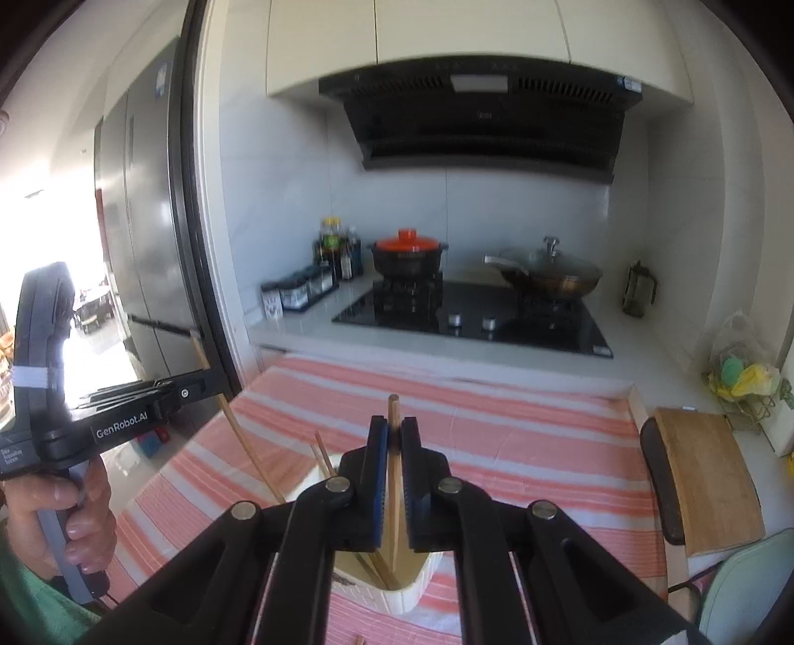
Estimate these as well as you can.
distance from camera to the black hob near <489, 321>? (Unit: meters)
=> 0.734
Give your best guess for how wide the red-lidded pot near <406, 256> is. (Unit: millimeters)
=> 202
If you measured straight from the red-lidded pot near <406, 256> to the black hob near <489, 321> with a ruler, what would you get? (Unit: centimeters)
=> 29.2
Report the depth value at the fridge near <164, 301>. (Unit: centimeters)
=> 87.7
